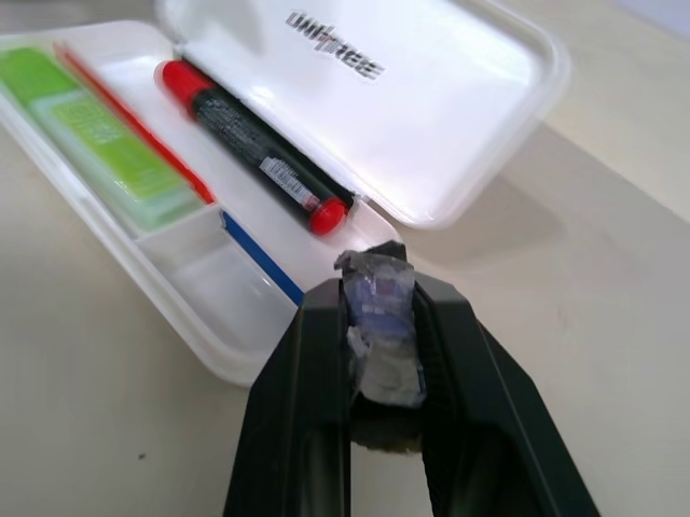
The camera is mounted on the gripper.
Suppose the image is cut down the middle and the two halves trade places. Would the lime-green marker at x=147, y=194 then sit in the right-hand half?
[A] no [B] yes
B
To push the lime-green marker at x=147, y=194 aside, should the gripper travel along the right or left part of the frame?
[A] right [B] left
B
